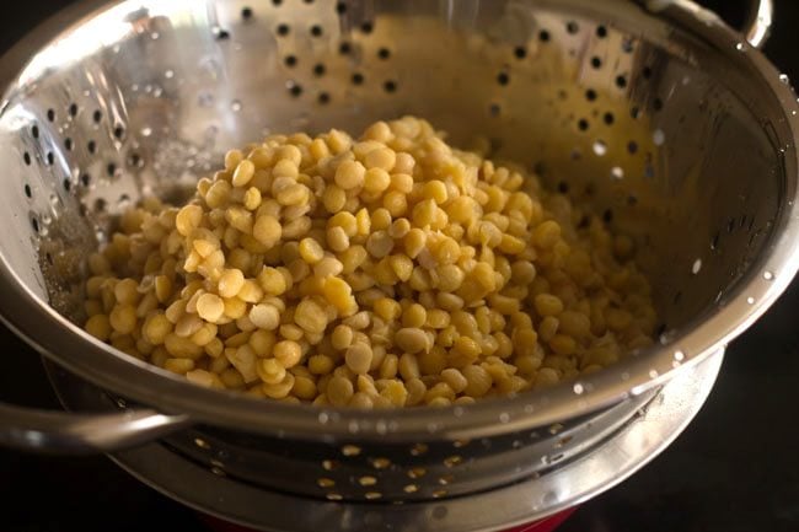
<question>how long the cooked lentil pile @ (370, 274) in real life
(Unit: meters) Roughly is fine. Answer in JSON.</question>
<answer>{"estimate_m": 0.15}</answer>
